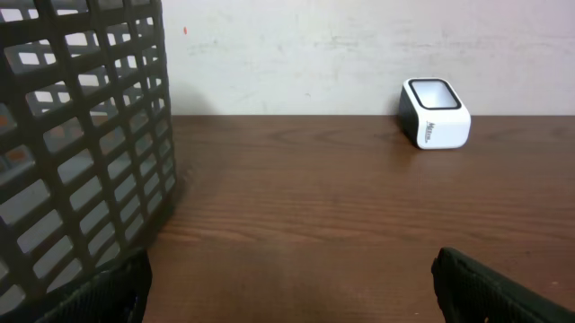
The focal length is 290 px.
Operator: What's the z-distance of the point at (393, 294) from the camera?
Robot: 11 inches.
Operator: What depth would a depth sensor at the camera report for the point at (230, 310)?
Robot: 10 inches.
Operator: For this image, is the point at (147, 308) less than 6 inches away from the camera?
Robot: No.
Operator: Camera distance of the point at (513, 54)?
Robot: 22 inches.
